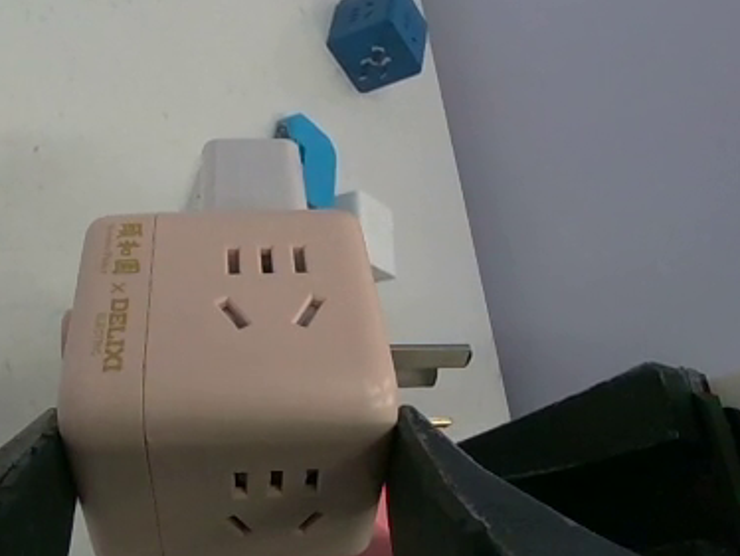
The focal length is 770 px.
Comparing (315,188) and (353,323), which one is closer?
(353,323)

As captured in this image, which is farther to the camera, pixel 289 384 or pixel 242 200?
pixel 242 200

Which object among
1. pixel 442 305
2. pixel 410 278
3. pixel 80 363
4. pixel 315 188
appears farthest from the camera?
pixel 442 305

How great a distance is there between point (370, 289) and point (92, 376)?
5.1cm

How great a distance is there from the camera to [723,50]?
77.9 centimetres

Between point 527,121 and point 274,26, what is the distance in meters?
0.385

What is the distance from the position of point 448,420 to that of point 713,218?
0.338 metres

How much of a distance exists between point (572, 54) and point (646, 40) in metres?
0.071

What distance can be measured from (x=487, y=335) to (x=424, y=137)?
218 millimetres

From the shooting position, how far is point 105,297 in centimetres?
12.9

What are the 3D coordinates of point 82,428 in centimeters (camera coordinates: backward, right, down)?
(-11.6, -4.5, 2.4)

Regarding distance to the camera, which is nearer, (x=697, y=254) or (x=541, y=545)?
(x=541, y=545)

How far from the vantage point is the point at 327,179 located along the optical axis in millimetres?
555

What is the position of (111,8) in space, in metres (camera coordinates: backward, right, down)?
(-0.412, -0.142, -0.148)

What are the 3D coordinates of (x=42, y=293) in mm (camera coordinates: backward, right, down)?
(-337, -149, 7)

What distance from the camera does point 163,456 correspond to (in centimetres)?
12.0

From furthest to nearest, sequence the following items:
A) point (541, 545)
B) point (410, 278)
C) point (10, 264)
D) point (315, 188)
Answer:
point (410, 278) → point (315, 188) → point (10, 264) → point (541, 545)

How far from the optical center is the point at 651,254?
0.823 metres

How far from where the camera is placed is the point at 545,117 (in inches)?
33.66

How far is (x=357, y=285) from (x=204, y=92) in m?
0.368

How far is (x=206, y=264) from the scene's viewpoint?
136 mm

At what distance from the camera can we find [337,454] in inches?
4.99

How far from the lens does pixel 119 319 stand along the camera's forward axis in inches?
4.98
